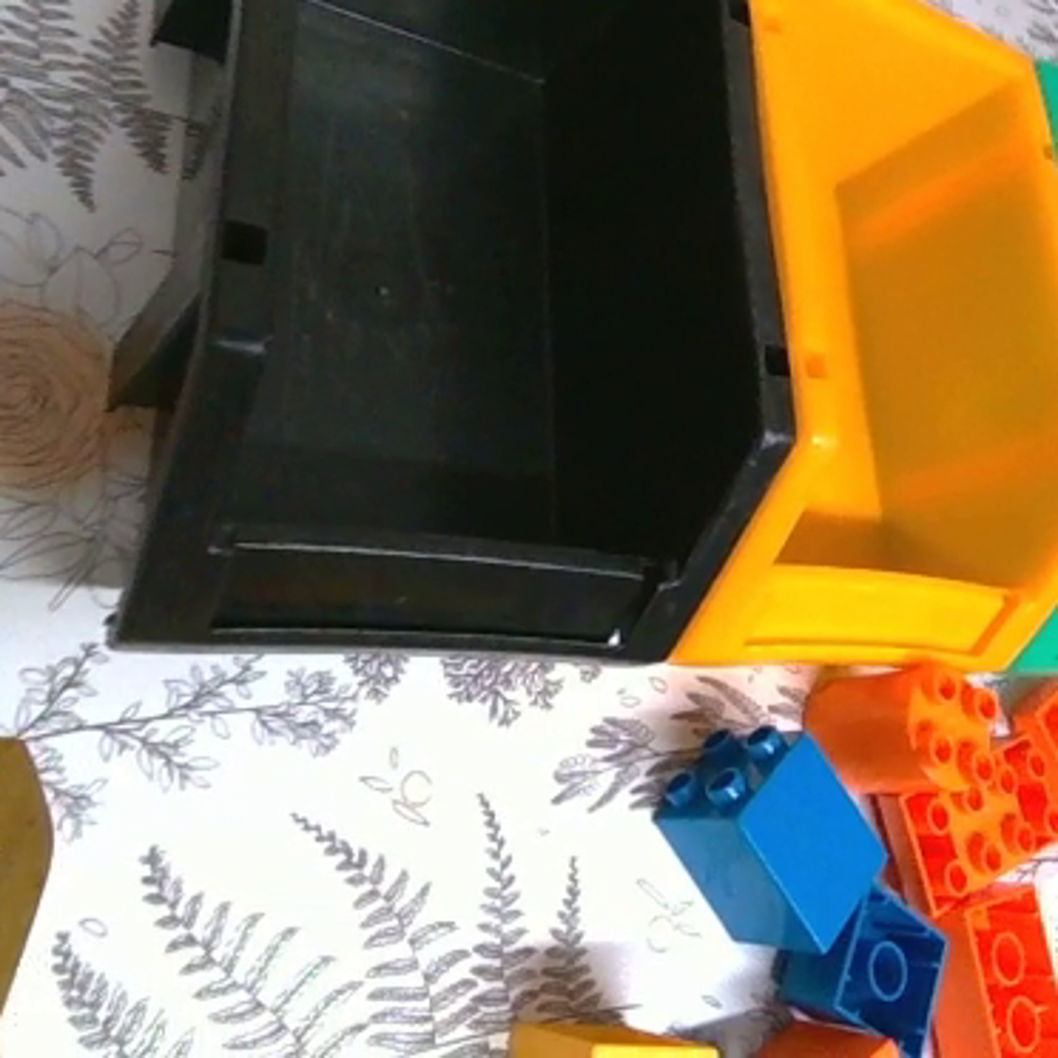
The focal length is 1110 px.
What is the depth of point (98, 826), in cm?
20.5
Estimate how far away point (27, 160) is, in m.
0.236
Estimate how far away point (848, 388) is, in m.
0.356
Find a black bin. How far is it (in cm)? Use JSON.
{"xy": [453, 354], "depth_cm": 27.8}
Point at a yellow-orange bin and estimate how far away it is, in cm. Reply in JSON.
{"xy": [951, 487], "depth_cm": 32.8}
